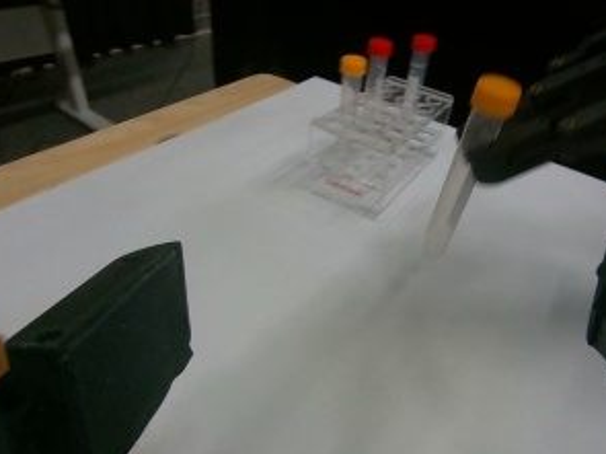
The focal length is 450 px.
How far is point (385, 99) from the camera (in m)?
0.46
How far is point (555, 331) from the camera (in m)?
0.34
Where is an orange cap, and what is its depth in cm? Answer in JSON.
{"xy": [496, 95], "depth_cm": 20.9}
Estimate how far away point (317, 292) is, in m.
0.34
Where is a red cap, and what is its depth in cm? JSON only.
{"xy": [379, 44], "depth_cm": 41.1}
